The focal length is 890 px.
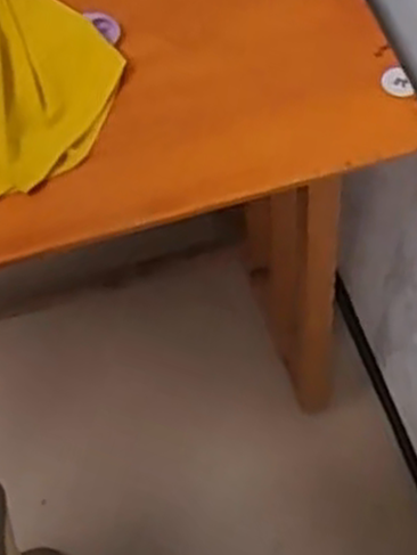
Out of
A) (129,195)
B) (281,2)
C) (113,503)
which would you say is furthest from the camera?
(113,503)

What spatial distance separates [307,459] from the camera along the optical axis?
1494 mm

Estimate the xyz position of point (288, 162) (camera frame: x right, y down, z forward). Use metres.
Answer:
(0.081, -0.115, 0.902)

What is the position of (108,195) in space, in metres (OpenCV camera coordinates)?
(-0.099, -0.080, 0.892)

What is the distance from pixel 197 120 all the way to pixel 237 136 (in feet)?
0.152

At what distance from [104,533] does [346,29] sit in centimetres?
88.3

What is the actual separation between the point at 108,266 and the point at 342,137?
23.88 inches

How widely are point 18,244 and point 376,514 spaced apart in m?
0.825

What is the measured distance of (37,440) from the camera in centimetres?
150.7

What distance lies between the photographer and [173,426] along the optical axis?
1536 millimetres

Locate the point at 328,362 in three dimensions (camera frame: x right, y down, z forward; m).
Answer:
(0.211, 0.150, 1.545)

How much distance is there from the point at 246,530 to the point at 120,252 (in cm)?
49.9

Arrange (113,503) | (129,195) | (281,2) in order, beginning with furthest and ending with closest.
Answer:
(113,503) > (281,2) > (129,195)

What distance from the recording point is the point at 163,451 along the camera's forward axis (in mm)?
1518

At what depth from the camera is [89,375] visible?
1.566 meters

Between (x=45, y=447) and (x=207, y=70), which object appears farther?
(x=45, y=447)

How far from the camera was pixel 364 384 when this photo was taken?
60.42 inches

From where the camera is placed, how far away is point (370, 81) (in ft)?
3.130

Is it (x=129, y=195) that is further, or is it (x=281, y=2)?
(x=281, y=2)

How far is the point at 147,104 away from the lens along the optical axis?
95.0 cm

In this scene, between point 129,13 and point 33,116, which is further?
point 129,13

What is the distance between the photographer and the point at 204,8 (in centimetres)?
101.3

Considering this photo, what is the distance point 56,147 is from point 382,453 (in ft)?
2.743
